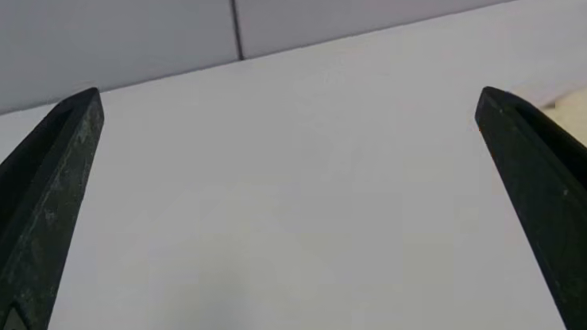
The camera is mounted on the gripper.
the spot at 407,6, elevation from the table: 1.8 cm
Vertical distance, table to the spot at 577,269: 19.9 cm
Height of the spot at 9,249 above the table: 22.1 cm
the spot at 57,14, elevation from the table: 8.2 cm
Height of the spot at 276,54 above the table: 0.0 cm
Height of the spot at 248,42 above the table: 1.7 cm
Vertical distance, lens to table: 28.4 cm
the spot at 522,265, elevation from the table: 0.0 cm
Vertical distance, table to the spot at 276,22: 3.1 cm
